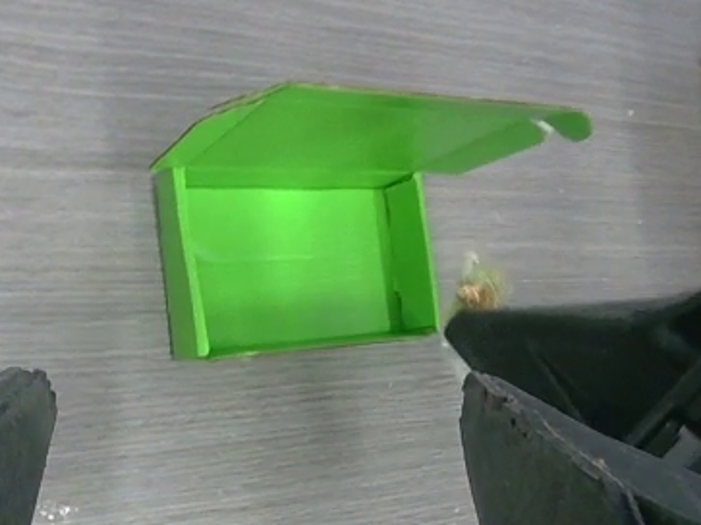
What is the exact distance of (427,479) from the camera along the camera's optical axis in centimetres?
38.5

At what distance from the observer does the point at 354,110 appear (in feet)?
0.873

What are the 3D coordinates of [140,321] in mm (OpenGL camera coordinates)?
(-90, -25, -319)

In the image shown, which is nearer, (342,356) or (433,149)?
(433,149)

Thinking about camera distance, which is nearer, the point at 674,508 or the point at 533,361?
the point at 674,508

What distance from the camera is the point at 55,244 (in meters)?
0.304

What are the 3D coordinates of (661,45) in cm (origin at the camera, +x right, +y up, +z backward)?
(20.9, 14.6, -54.1)

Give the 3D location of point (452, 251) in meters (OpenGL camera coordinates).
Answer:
(0.054, 0.005, -0.416)

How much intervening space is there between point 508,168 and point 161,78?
207 mm

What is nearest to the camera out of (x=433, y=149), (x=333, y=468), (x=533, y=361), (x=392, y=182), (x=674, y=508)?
(x=674, y=508)

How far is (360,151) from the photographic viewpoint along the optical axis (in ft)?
1.055

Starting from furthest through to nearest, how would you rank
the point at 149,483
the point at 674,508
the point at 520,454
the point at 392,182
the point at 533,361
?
1. the point at 392,182
2. the point at 149,483
3. the point at 533,361
4. the point at 520,454
5. the point at 674,508

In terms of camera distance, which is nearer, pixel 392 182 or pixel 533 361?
pixel 533 361

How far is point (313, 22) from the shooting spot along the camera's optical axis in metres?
0.392

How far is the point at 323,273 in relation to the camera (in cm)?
37.0

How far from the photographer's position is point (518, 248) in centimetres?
44.2

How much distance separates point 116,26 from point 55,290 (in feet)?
0.403

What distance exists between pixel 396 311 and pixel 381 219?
48 millimetres

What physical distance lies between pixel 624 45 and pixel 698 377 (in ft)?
1.209

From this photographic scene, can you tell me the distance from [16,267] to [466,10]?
29.2cm

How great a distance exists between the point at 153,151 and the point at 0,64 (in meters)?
0.072

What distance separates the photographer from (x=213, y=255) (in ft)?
1.118

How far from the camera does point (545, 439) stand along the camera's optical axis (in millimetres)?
108
